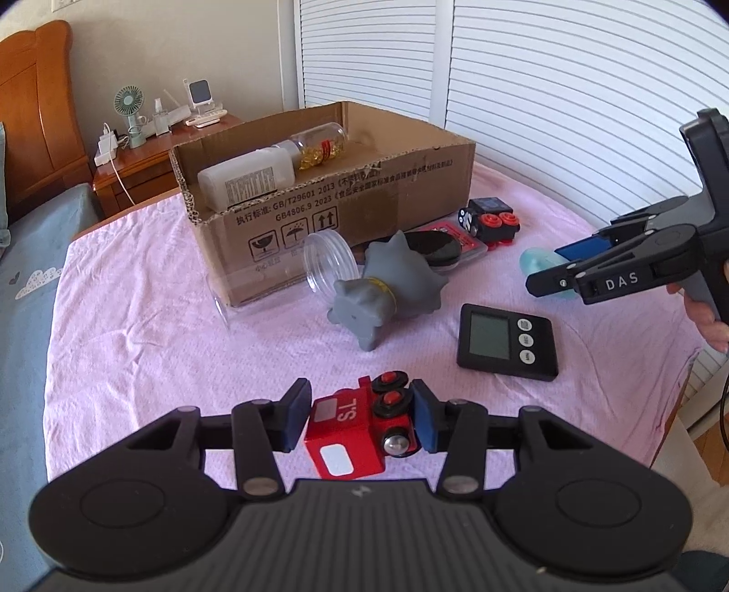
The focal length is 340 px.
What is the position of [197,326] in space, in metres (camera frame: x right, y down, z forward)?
(-0.120, 0.016, 0.232)

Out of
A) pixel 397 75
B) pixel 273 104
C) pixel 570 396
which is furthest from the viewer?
pixel 273 104

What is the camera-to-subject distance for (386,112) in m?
0.36

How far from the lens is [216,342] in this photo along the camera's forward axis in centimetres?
22.1

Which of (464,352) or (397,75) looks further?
(397,75)

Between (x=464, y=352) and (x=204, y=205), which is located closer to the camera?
(x=464, y=352)

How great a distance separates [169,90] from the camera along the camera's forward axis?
0.89 m

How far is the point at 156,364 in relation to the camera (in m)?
0.20

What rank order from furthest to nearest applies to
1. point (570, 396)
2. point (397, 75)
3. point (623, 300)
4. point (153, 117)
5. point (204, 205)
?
point (153, 117) > point (397, 75) > point (204, 205) > point (623, 300) > point (570, 396)

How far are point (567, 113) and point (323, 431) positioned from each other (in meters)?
0.61

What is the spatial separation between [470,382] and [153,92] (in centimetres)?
130.8

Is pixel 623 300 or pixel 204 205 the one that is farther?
pixel 204 205

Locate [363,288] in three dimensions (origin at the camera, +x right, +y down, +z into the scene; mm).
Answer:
(2, -10, 193)

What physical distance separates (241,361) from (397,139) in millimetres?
310

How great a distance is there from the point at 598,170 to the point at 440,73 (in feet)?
1.28

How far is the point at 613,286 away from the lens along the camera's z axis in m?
0.15

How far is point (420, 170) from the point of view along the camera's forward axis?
26.1 cm

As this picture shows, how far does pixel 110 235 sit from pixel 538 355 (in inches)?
18.10

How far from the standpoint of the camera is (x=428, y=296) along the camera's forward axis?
213mm

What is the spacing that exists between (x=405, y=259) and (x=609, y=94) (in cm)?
48.9

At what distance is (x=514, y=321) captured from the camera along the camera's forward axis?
0.718ft

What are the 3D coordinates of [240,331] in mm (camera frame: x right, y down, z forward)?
(-84, 18, 228)

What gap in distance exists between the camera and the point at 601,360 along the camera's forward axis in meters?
0.20
